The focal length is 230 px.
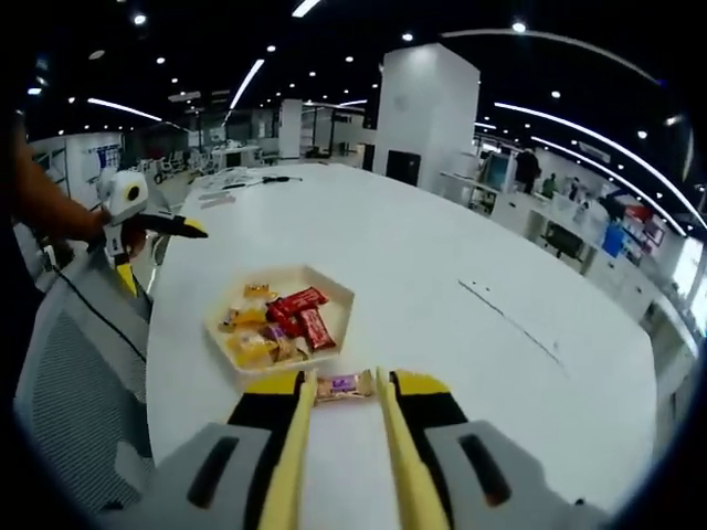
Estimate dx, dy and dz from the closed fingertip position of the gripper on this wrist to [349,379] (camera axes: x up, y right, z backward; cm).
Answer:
(-6.3, -1.1, -10.8)

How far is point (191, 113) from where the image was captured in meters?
4.176

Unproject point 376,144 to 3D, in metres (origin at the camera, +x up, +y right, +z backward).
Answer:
(1.906, 0.400, -3.099)

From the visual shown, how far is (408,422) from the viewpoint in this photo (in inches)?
2.61

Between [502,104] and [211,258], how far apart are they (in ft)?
18.593

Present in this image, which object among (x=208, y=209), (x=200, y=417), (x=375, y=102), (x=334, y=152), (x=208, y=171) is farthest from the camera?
(x=334, y=152)

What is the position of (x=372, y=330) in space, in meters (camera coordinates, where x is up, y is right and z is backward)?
(-0.086, 0.034, -0.328)

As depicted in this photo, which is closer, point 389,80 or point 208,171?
point 389,80

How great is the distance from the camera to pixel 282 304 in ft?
1.024

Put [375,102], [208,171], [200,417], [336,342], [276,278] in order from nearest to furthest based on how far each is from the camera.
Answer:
1. [200,417]
2. [336,342]
3. [276,278]
4. [375,102]
5. [208,171]

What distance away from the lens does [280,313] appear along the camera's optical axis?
0.995 feet

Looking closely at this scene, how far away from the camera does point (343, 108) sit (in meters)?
5.266

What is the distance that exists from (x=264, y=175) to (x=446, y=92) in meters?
2.583

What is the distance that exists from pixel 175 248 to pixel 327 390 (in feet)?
1.723

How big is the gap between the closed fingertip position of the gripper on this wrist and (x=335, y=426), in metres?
0.133

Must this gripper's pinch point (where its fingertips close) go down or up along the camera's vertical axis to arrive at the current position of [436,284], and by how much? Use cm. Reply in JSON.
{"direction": "up", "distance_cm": 2.9}

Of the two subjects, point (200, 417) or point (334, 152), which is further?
point (334, 152)

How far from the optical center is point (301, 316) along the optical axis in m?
0.313

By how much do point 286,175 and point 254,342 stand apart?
126.6cm

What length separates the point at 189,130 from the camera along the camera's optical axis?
14.480 ft

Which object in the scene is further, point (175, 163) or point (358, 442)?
point (175, 163)

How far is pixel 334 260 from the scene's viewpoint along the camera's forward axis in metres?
0.486

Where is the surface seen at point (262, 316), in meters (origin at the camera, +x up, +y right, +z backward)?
(-0.060, -0.116, -0.292)

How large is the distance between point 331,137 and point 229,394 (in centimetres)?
657.3

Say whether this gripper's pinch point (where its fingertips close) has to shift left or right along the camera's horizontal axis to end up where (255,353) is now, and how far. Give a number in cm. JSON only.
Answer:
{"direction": "left", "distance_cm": 11.6}

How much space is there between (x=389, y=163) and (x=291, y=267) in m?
2.757

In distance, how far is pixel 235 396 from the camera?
214mm
